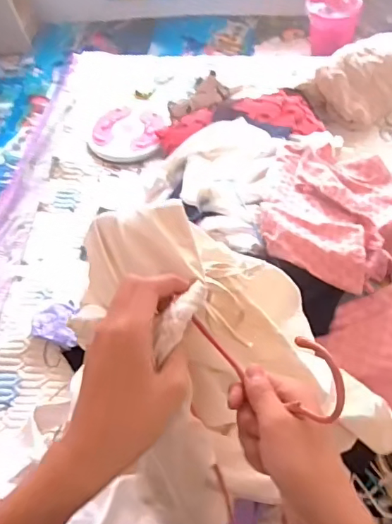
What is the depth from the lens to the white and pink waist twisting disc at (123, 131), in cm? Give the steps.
Edges: (93, 126), (167, 126)
True size parallel to the image plane ≈ 22.8 cm
Size in pixels = 167 - 93 = 74 px
Focal length ≈ 500 px
Distance from the camera = focal length · true size / size in pixels = 500 · 22.8 / 74 = 154.1 cm
